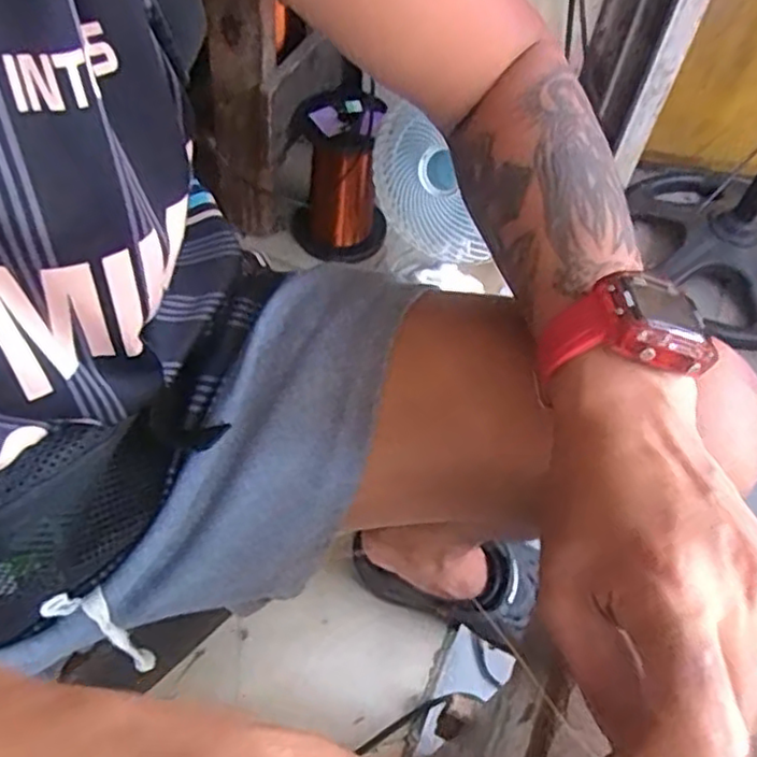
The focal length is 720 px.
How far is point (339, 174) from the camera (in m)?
0.951
